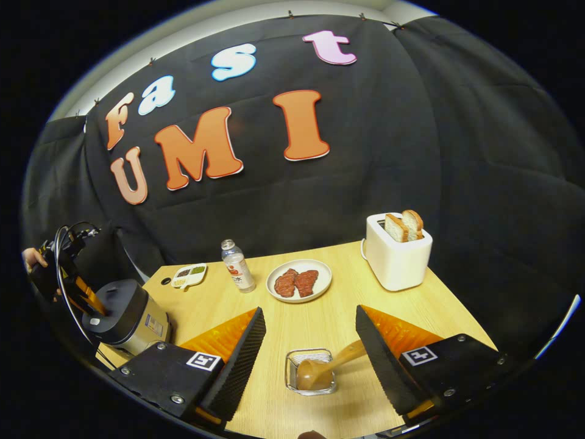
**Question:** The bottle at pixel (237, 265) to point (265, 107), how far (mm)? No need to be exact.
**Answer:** ~610 millimeters

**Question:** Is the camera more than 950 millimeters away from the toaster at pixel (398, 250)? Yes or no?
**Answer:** no

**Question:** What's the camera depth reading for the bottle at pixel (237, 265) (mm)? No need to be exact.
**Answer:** ~539 millimeters

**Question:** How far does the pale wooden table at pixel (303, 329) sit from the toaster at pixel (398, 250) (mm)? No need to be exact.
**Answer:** ~300 millimeters

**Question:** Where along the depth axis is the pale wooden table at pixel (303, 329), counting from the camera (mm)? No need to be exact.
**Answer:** ~390 millimeters

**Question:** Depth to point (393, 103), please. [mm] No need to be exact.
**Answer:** ~542 millimeters

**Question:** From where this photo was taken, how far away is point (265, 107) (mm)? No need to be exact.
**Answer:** ~589 millimeters

